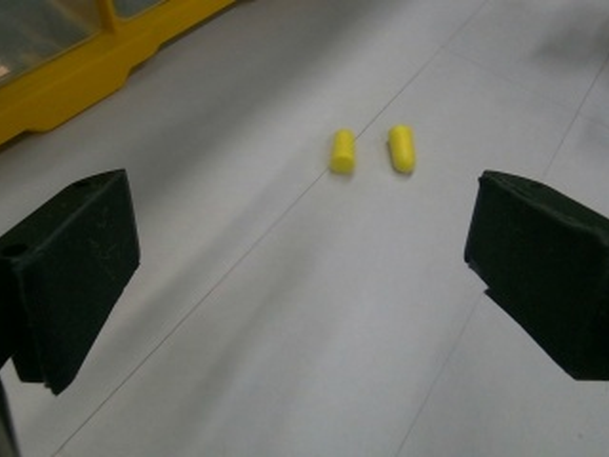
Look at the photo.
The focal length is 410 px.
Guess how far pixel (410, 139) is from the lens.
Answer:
21.8 cm.
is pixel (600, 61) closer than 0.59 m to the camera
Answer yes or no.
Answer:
Yes.
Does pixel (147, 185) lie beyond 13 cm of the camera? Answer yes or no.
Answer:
Yes.
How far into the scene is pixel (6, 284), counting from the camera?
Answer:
6.3 cm.
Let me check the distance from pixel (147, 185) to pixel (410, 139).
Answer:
13.5 cm.
